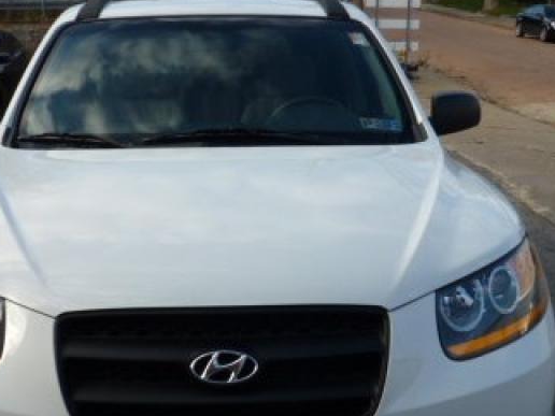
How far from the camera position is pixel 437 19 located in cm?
5148

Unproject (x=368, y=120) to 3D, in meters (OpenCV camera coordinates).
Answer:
(0.37, -0.35, 3.83)

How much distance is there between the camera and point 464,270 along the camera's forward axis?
2596mm

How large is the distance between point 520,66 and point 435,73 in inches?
156

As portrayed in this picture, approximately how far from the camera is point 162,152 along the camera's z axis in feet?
11.3

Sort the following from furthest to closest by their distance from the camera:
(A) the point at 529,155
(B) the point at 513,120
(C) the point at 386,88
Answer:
(B) the point at 513,120 > (A) the point at 529,155 > (C) the point at 386,88

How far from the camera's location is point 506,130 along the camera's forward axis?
14686 mm

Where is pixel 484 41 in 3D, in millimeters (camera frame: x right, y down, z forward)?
(8035, -6466, 36945)

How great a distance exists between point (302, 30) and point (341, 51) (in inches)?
8.1

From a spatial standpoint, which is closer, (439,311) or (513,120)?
(439,311)

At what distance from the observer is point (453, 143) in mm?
12963

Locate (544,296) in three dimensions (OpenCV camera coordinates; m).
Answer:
(0.81, 0.27, 2.85)

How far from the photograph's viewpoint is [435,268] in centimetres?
255

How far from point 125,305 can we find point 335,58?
2.11m

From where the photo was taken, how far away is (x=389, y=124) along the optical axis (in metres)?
3.83

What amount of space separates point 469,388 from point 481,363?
0.09 m

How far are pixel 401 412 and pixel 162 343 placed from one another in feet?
2.07

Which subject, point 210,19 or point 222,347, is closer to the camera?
point 222,347

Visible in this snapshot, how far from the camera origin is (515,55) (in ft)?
102

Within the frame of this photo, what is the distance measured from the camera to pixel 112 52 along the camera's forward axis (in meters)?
4.10

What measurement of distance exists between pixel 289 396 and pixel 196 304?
1.10 feet

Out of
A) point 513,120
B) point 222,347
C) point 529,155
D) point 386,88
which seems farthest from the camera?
point 513,120

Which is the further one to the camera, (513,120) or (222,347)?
(513,120)
